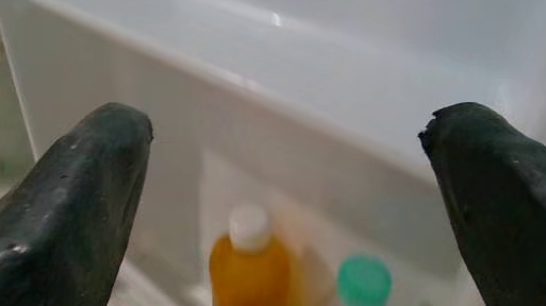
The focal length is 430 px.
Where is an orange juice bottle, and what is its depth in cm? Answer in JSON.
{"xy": [249, 267], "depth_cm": 31.0}
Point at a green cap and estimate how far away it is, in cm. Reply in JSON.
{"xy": [363, 283], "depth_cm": 23.1}
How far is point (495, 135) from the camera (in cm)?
7.9
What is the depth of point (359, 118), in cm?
17.4
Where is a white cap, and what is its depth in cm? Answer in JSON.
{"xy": [249, 221], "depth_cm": 30.3}
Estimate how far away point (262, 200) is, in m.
0.323
